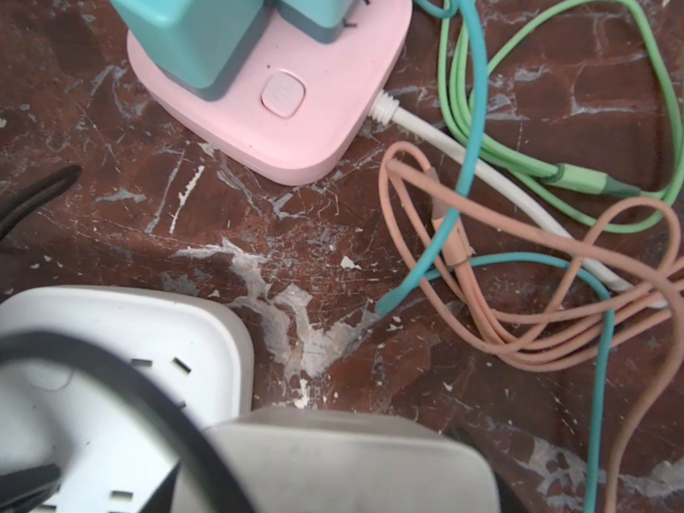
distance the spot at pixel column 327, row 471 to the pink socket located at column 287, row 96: 0.12m
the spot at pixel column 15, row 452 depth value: 0.13m
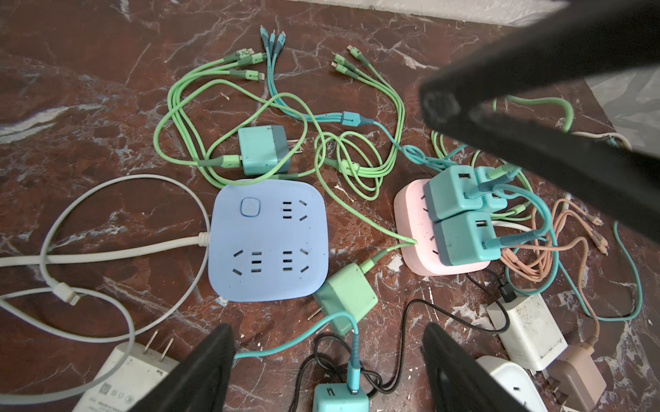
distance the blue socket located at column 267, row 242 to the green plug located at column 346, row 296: 0.08m
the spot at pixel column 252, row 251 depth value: 0.19m
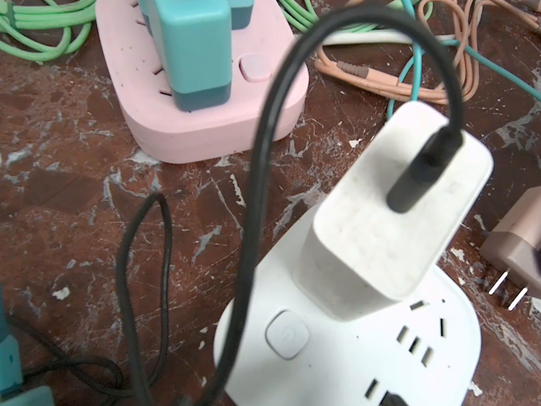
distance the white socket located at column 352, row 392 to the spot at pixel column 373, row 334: 0.02m
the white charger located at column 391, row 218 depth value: 0.08m
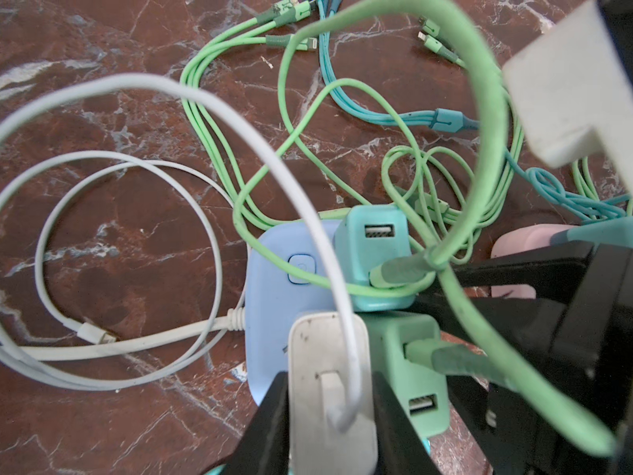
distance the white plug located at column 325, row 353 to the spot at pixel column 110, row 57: 0.23m
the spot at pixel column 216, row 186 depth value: 0.18m
